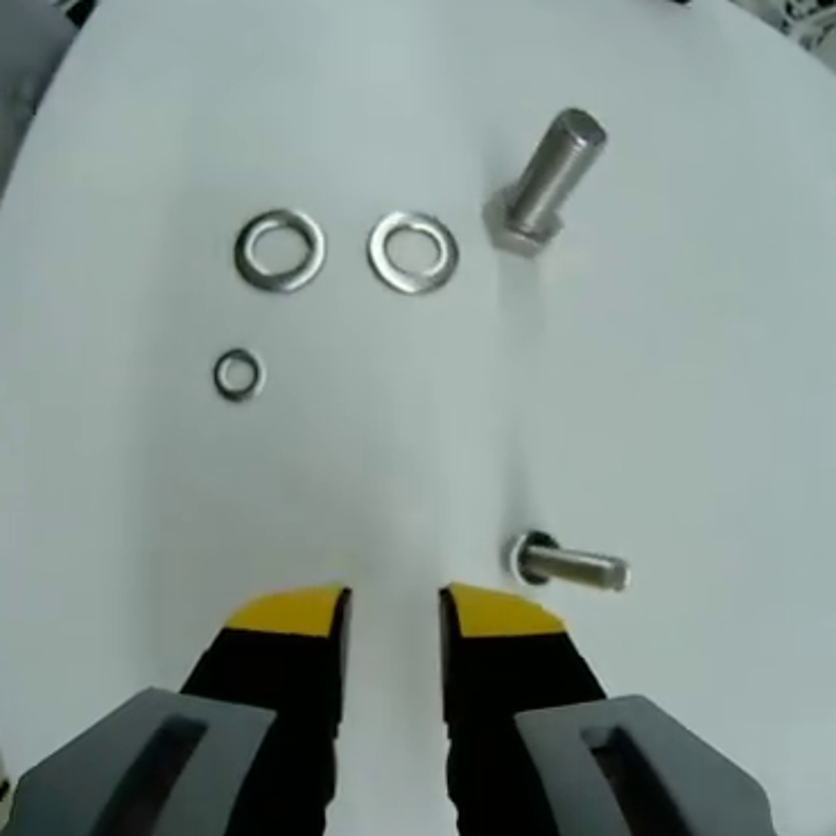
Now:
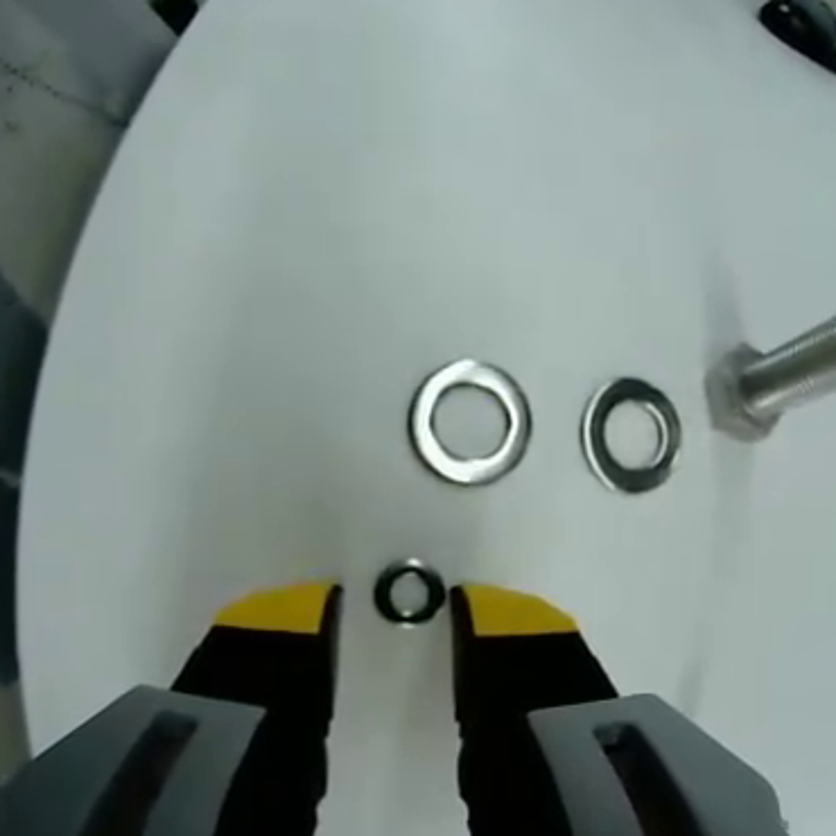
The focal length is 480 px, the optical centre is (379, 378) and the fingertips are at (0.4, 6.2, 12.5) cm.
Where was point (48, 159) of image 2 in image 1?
out of view
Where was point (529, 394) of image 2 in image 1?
[326, 230]
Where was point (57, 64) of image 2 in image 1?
out of view
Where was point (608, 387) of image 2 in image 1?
[393, 220]
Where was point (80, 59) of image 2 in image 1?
[1, 56]
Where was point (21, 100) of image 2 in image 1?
out of view
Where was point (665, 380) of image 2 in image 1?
[443, 213]
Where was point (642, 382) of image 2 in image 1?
[421, 215]
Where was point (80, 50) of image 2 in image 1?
[1, 49]
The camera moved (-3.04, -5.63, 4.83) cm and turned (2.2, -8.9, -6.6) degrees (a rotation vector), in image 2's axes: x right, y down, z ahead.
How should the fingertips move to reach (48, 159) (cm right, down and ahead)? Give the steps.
In image 1: out of view, so can't triangulate
Estimated depth ≈ 16.2 cm
Right of the camera ≈ -14.9 cm
Down from the camera ≈ -9.9 cm
From the fingertips = (right, down, depth) - fingertips = (-14.9, -9.9, 16.2) - (0.4, 6.2, 12.5) = (-15.3, -16.1, 3.7) cm
If I closed now, would that point be between the fingertips? no
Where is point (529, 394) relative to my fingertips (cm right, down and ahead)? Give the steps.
In image 1: (326, 230)
Lens distortion: small
Corrected for the turn = (326, 230) rotated by (-2.2, 8.9, 6.6) degrees = (417, 250)
Parallax in y = 250 - 394 = -144 px
Pixels from centre = 250 - 378 = -128 px
Depth = (focal length × move down - pixels from centre × move ahead) / parallax = (480 × (-5.63) - (-128) × 4.83) / (-144) = (-2702.4 - (-618.24)) / (-144) = -2084.16 / (-144) = 14.5 cm
Right of the camera ≈ 4.7 cm
Down from the camera ≈ 0.5 cm
From the fingertips = (right, down, depth) - fingertips = (4.7, 0.5, 14.5) - (0.4, 6.2, 12.5) = (4.3, -5.7, 2.0) cm
If I closed now, would that point be between the fingertips? no
